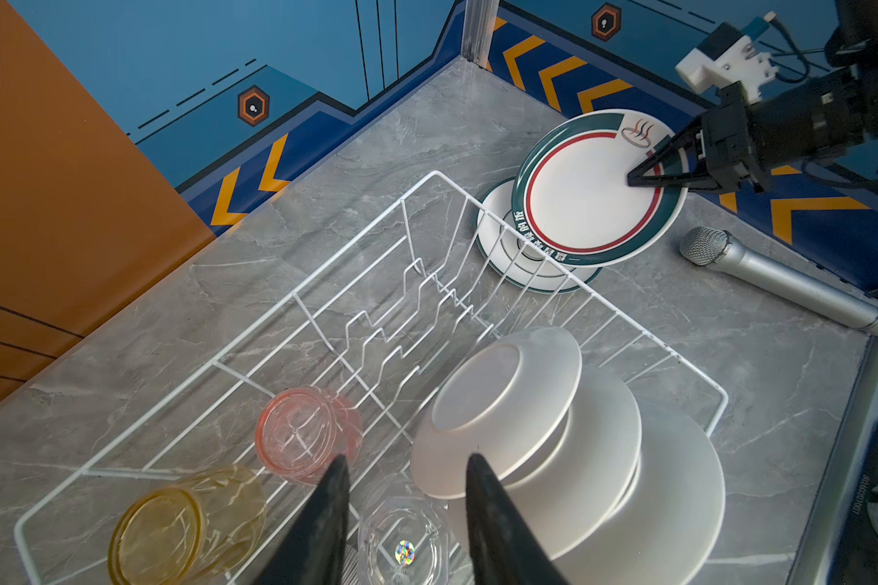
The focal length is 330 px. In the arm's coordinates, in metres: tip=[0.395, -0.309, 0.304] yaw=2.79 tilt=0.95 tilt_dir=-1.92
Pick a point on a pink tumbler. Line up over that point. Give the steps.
Pink tumbler: at (307, 433)
Where the gripper would land: (407, 472)
Error right in the picture ≈ -0.079 m
Error up in the picture ≈ 0.027 m
Picture right, in the arm's axes = (cos(yaw), sin(yaw)) = (cos(2.79), sin(2.79)) = (-0.939, 0.344)
Picture up, in the arm's axes = (-sin(yaw), cos(yaw)) = (-0.344, -0.939)
Move = error right × picture right + error up × picture up = -0.079 × (-0.939, 0.344) + 0.027 × (-0.344, -0.939) = (0.065, -0.053) m
Target = tip + move = (0.395, -0.309) + (0.065, -0.053) = (0.460, -0.362) m
Distance to move = √(0.065² + (-0.053)²) = 0.084 m
Lined up already (within 0.02 m)? 0.084 ≥ 0.02, so no
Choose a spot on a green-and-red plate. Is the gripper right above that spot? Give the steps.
Green-and-red plate: at (585, 193)
Where the gripper would land: (407, 472)
Error right in the picture ≈ 0.221 m
Error up in the picture ≈ 0.281 m
Picture right, in the arm's axes = (cos(yaw), sin(yaw)) = (cos(2.79), sin(2.79)) = (-0.939, 0.344)
Picture up, in the arm's axes = (-sin(yaw), cos(yaw)) = (-0.344, -0.939)
Move = error right × picture right + error up × picture up = 0.221 × (-0.939, 0.344) + 0.281 × (-0.344, -0.939) = (-0.304, -0.188) m
Target = tip + move = (0.395, -0.309) + (-0.304, -0.188) = (0.091, -0.497) m
Distance to move = √((-0.304)² + (-0.188)²) = 0.357 m
Lined up (within 0.02 m)? 0.357 ≥ 0.02, so no
